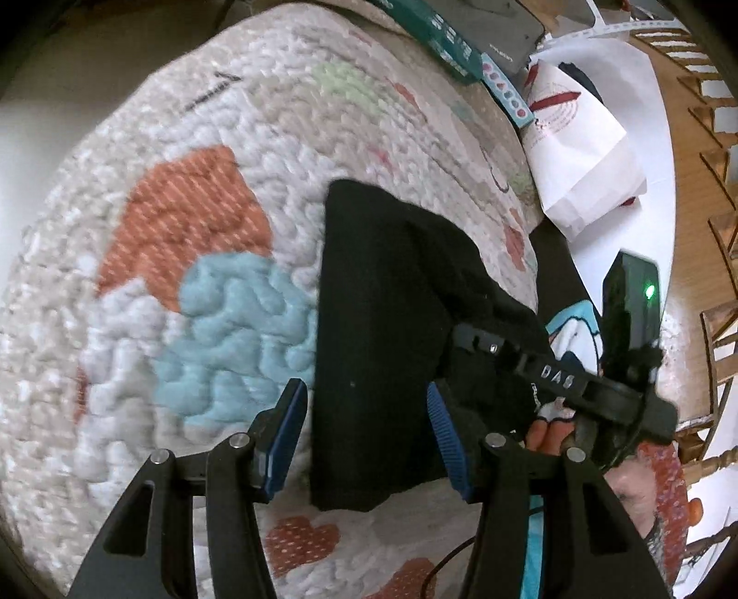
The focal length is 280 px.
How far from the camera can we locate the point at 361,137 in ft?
0.711

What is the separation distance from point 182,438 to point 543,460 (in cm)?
13.1

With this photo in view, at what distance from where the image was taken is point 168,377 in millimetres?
93

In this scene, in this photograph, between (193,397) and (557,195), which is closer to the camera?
(193,397)

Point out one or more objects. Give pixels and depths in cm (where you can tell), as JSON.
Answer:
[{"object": "black pants", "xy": [378, 322]}, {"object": "quilted bedspread", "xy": [207, 184], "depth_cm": 11.7}, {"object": "white paper bag", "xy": [581, 152], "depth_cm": 43.1}]

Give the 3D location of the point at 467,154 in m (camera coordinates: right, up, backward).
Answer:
(0.167, 0.260, -0.402)

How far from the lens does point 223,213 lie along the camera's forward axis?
0.398 ft

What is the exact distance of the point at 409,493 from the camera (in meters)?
0.170

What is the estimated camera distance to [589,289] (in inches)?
23.73

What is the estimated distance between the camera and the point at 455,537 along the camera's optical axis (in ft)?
0.651

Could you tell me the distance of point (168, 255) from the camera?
101 mm

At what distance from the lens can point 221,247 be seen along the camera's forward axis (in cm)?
11.9

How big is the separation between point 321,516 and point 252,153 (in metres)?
0.208

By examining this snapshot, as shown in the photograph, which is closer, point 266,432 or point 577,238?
point 266,432

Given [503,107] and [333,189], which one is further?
[503,107]

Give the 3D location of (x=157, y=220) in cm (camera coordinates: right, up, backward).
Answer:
(-9.6, 4.1, -9.9)

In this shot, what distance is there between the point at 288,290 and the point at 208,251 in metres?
0.046

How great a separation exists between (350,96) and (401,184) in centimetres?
10.7
